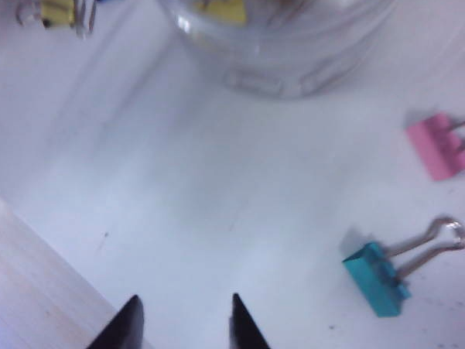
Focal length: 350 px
The side of the gripper that the teal clip at column 376, row 280 is on is the right.
The fingertips would draw level with the pink clip at column 438, row 147 after a forward move of 6.6 cm.
The left/right displacement of the pink clip at column 438, row 147 relative to the tool tip is 9.6 cm right.
